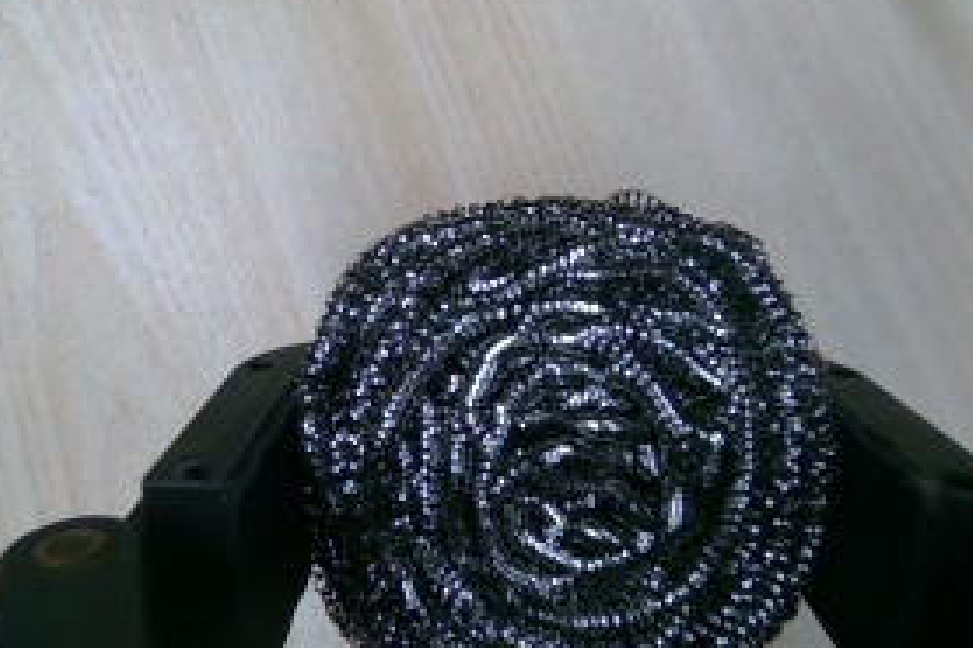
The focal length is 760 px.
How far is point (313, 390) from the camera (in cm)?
7.0
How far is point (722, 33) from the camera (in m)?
0.131
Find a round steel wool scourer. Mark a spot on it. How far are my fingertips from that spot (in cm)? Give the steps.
Where the fingertips would meet: pixel (524, 383), depth: about 11.2 cm
Round steel wool scourer: pixel (565, 429), depth: about 6.4 cm
Ahead = object depth - fingertip depth = 6.4 - 11.2 = -4.8 cm
Right of the fingertips: about 0.0 cm
Down from the fingertips: about 0.1 cm
Distance = sqrt(ahead^2 + right^2 + down^2) = sqrt((-4.8)^2 + 0.0^2 + 0.1^2) = 4.8 cm
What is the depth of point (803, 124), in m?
0.130
